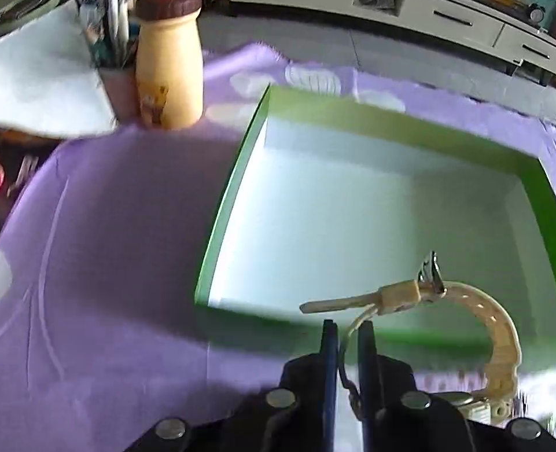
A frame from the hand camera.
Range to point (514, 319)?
9.8in.
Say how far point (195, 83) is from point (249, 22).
60.1in.
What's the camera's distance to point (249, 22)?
62.1in.
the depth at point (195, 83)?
13.0in.
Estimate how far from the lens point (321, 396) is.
3.1in.
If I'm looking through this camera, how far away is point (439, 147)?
12.0in.
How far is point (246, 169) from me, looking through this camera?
11.1in.
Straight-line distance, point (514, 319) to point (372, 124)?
8.5in.
